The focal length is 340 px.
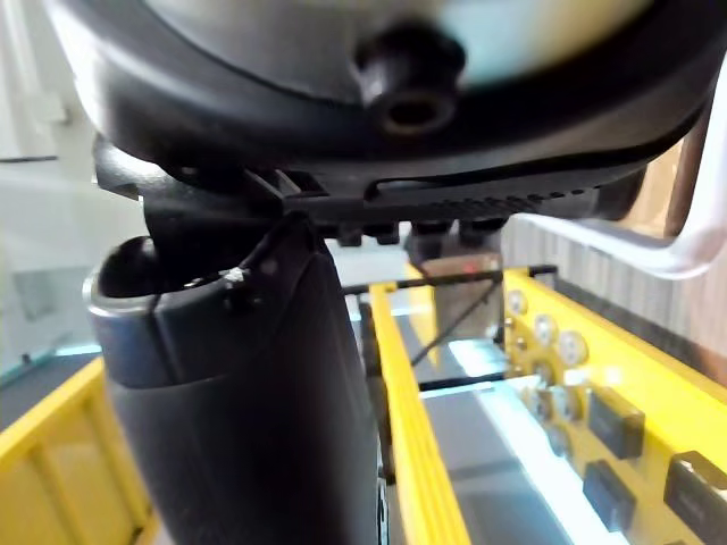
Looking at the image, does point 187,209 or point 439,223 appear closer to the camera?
point 187,209

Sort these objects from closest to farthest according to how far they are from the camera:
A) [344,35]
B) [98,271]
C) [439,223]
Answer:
[344,35] → [98,271] → [439,223]

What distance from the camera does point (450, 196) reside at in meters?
0.075

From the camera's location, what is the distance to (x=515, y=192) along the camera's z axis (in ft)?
0.240

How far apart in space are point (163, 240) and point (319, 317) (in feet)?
0.118

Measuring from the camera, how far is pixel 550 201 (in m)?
0.091

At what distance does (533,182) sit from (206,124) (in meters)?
0.060

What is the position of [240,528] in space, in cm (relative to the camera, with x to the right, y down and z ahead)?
(-2.3, 4.5, 6.2)

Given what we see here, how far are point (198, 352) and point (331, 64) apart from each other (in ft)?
0.152

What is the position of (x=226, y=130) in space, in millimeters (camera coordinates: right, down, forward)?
(-22, -23, 53)

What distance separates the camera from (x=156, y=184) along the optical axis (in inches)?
2.73

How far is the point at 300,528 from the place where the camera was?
0.066m

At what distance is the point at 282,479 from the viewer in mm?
62

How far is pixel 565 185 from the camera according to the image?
0.230ft

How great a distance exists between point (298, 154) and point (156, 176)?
0.111ft

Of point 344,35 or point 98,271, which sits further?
point 98,271

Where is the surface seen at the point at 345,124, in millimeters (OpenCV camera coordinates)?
(-4, -23, 52)

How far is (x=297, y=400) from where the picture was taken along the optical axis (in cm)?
6.3

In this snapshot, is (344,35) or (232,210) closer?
(344,35)

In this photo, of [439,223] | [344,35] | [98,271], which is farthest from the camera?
[439,223]

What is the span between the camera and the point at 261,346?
5.8cm

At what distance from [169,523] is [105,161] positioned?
0.072 m
